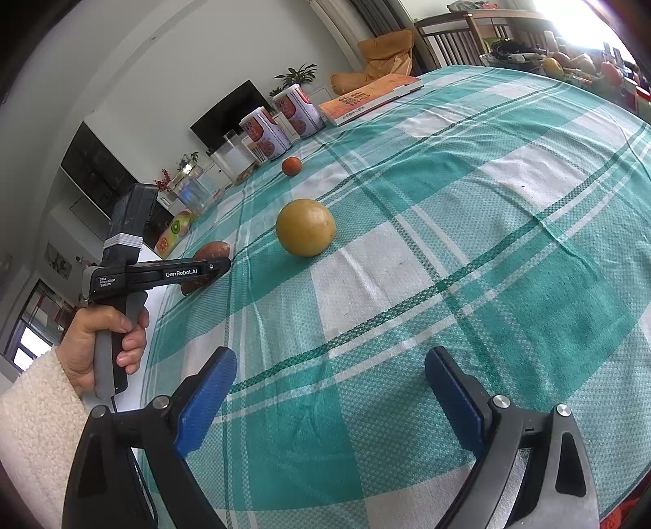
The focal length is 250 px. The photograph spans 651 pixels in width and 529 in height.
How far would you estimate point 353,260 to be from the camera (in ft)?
0.615

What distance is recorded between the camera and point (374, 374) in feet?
0.418

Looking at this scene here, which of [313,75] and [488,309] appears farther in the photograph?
[313,75]

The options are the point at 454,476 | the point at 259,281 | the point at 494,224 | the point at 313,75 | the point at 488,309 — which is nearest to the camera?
the point at 454,476

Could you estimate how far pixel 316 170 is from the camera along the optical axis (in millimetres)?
330

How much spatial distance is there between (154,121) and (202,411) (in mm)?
3352

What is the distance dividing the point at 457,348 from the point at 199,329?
251 mm

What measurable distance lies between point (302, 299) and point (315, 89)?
286.0 centimetres

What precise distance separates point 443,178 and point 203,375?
0.725ft

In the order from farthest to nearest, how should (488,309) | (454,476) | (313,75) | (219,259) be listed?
(313,75) > (219,259) > (488,309) > (454,476)

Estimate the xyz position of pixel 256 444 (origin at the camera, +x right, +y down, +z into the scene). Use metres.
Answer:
(-0.047, 0.106, 0.132)

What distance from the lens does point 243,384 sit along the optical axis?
0.170 m

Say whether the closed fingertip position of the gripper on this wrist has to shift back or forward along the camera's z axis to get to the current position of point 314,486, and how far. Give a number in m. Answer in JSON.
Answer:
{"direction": "back", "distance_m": 0.029}

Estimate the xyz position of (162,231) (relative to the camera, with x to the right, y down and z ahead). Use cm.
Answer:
(-224.5, -65.8, 278.6)

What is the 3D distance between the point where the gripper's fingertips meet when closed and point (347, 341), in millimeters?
22

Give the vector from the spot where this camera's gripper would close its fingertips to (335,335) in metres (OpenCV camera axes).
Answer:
(0.002, -0.001, 0.026)

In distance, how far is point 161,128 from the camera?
203.7cm

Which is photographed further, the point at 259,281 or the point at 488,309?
the point at 259,281

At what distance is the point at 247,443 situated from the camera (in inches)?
5.30

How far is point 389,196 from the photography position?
0.692 feet

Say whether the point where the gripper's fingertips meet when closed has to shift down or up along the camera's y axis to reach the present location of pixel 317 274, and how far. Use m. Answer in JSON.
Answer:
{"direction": "up", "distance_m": 0.041}

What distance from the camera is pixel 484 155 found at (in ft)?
0.581

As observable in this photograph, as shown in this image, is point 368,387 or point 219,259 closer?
point 368,387

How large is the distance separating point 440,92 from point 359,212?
32.0 centimetres

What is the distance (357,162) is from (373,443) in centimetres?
28.4

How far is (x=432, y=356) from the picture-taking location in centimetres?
10.4

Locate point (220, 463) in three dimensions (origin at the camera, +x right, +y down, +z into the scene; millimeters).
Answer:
(-80, 133, 133)
